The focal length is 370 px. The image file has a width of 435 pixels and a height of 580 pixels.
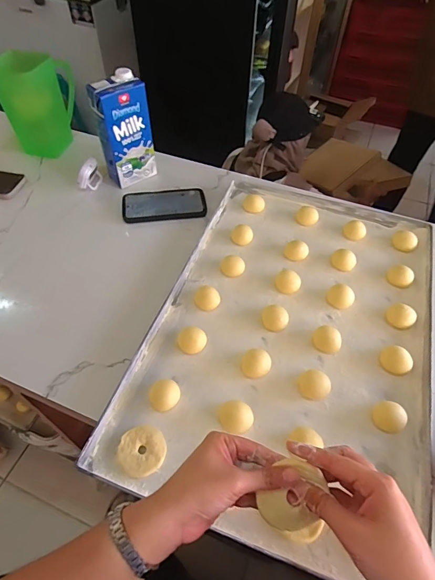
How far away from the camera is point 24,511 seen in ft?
3.880

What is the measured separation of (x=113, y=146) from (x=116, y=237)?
0.175 metres

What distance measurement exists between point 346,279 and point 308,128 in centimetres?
80.0

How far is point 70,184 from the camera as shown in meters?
0.788

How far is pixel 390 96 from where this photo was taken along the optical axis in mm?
2384

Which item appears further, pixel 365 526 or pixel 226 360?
pixel 226 360

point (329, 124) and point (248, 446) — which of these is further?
point (329, 124)

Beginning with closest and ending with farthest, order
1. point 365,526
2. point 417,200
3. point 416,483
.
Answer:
point 365,526 < point 416,483 < point 417,200

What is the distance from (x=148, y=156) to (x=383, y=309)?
0.548 metres

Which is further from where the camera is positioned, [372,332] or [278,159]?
[278,159]

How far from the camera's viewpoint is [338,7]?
2.113 metres

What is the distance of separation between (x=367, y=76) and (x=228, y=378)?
99.08 inches

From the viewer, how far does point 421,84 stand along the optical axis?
129.7cm

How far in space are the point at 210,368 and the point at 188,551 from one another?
804 millimetres

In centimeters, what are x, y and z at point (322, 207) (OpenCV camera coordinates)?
(21.6, -16.9, 75.4)

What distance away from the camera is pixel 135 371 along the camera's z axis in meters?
0.531

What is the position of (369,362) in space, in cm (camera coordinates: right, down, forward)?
(22.9, 11.0, 55.3)

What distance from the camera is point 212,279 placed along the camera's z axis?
2.113 ft

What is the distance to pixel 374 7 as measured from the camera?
2023 millimetres

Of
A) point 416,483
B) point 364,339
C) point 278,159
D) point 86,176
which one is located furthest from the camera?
point 278,159

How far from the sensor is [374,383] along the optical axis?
1.754 feet

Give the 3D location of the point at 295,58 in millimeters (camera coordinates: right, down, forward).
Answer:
(392, -1163, 1839)

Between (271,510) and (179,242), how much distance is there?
0.484m
